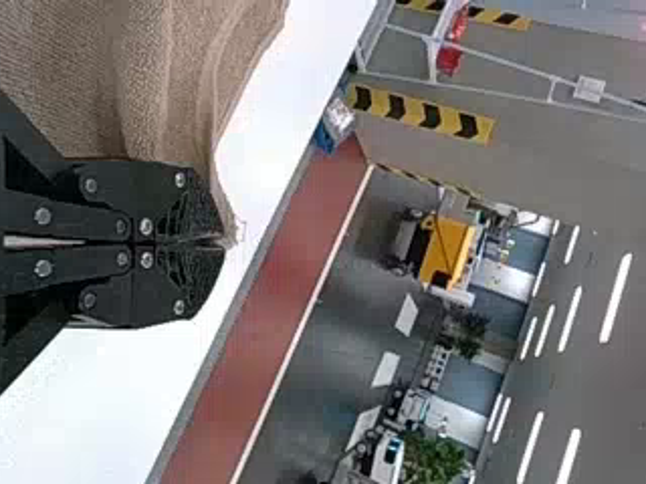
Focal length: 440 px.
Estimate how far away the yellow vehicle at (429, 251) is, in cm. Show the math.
Actual span ~ 72.6 cm
Endpoints: (419, 282), (441, 217)
Span in the image = sqrt((441 - 419)**2 + (282 - 217)**2) = 69 px
Depth = focal length * actual span / span in the image = 440 * 72.6 / 69 = 463.0 cm
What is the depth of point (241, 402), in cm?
253.9
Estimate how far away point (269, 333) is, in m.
2.58
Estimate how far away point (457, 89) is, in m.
2.13
